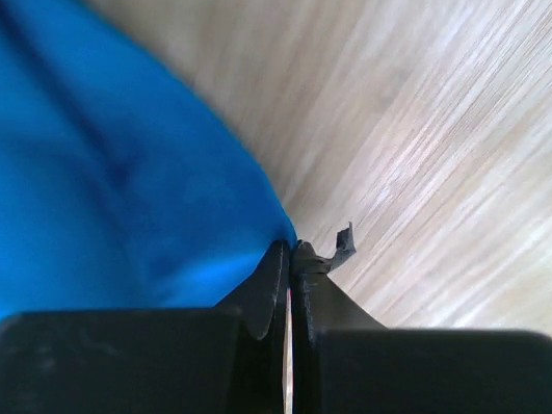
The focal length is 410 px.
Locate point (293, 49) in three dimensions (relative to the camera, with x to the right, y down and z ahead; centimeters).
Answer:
(0.5, -4.6, 11.8)

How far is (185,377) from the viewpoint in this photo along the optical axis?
32 mm

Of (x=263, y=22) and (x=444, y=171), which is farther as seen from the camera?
(x=444, y=171)

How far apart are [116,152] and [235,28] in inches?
2.28

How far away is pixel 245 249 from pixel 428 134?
7.9cm

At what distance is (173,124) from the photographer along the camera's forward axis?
0.129 m

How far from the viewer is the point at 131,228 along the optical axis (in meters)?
0.160

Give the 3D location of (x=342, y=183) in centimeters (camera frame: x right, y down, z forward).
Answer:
(2.4, -0.8, 14.6)

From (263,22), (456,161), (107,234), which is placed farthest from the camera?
(107,234)

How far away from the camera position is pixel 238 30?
0.116 meters

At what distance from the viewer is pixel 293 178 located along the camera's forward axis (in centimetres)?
14.7

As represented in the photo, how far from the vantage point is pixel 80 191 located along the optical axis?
0.148 meters

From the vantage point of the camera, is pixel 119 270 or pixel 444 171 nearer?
pixel 444 171

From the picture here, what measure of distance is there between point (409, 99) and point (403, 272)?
7.9 centimetres

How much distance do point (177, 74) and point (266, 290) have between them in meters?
0.073

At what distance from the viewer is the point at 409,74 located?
118 mm

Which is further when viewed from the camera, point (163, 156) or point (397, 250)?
point (397, 250)

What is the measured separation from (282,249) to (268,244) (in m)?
0.019

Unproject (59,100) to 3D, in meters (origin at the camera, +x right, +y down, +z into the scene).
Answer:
(-0.066, -0.033, 0.128)

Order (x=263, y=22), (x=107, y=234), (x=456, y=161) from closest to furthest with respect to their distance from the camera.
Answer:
1. (x=263, y=22)
2. (x=456, y=161)
3. (x=107, y=234)

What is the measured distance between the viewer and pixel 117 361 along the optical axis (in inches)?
1.30

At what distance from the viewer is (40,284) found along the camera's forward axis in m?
0.165

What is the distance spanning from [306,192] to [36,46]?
9.4cm
